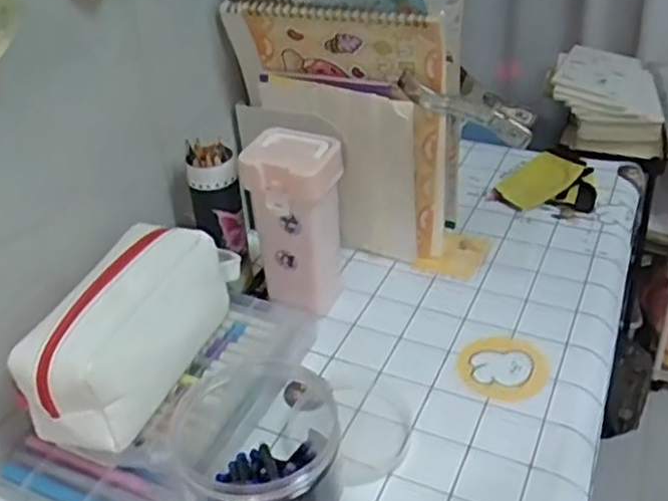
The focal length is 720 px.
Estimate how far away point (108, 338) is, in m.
0.522
